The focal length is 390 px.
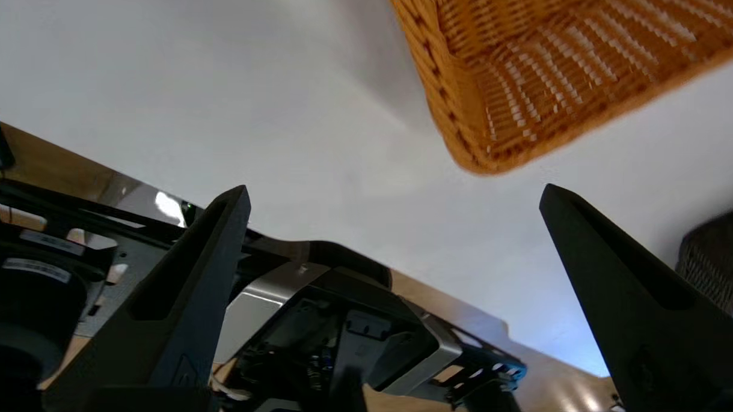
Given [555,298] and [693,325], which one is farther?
[555,298]

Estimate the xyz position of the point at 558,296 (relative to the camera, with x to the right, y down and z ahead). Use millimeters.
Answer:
(257, 122, 508)

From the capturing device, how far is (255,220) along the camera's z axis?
31.9 centimetres

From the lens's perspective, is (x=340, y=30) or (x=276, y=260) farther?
(x=276, y=260)

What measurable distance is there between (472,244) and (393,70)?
0.682 feet

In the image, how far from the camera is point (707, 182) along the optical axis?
41.9 cm

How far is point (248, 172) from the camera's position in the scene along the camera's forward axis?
291mm

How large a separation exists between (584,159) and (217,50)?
1.039 ft

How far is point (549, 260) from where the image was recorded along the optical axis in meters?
0.45

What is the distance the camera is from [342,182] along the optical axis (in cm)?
31.6

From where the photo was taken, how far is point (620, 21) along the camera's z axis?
0.775ft

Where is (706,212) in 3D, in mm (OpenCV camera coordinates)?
(410, 8, 456)

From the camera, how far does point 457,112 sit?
19.0 cm

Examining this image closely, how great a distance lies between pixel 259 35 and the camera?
0.773ft

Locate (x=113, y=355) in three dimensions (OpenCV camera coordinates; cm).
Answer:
(-4.3, 2.6, 6.6)

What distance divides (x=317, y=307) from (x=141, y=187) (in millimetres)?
236

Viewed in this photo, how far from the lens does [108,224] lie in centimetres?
31.0

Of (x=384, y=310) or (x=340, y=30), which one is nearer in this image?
(x=340, y=30)

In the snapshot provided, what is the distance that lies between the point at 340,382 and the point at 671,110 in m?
0.44

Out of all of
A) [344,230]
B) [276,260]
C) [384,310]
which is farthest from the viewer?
[384,310]

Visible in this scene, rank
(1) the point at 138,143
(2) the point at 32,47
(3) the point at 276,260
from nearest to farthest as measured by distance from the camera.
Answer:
(2) the point at 32,47
(1) the point at 138,143
(3) the point at 276,260

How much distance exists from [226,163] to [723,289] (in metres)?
0.53

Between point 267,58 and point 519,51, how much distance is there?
16.2 centimetres
